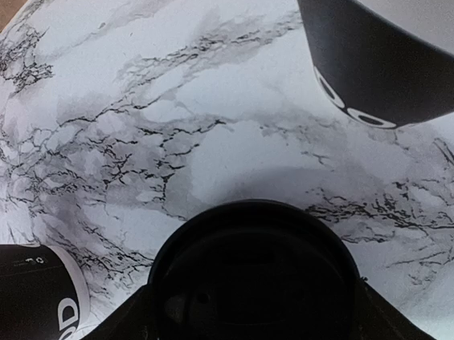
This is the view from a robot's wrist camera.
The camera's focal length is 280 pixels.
**Question:** Looking at the image, how far left or right of the fingertips is the takeout coffee seen at (38, 301)? Use m.
**Answer:** 0.112 m left

**Question:** Going by the picture from the wrist, should the gripper shift up or shift down to point at the takeout coffee seen at (38, 301)?
**Answer:** Down

